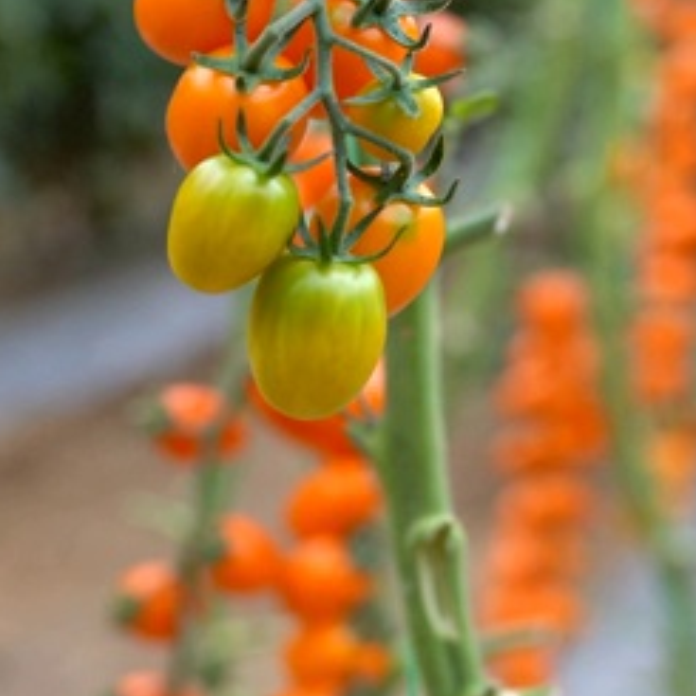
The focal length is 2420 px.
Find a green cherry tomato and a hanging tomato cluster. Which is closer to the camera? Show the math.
Green cherry tomato: pixel (316, 333), depth ~ 51.5 cm
Hanging tomato cluster: pixel (544, 478), depth ~ 109.1 cm
Depths: 51.5 < 109.1
Closer: green cherry tomato
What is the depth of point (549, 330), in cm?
103.9
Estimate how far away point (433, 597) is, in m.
0.605
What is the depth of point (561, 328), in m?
1.035
